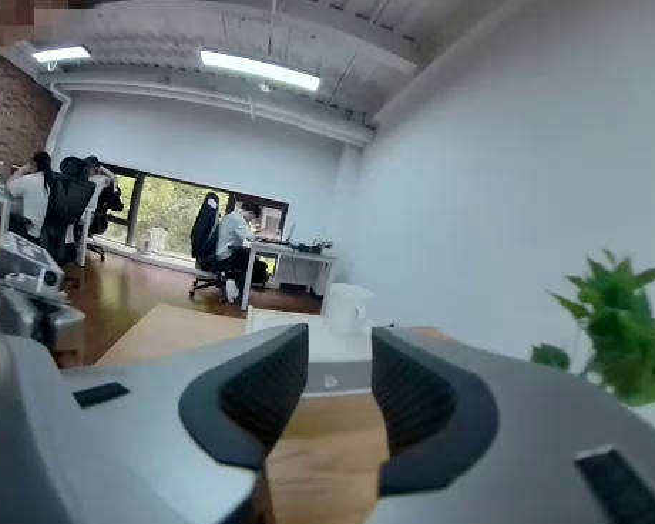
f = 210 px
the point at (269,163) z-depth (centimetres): 310.7
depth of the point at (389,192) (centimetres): 214.4
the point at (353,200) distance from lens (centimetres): 314.8
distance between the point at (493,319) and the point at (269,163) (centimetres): 336.5
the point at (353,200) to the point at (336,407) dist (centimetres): 309.8
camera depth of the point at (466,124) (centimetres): 114.3
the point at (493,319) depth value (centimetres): 96.3
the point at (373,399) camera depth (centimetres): 32.7
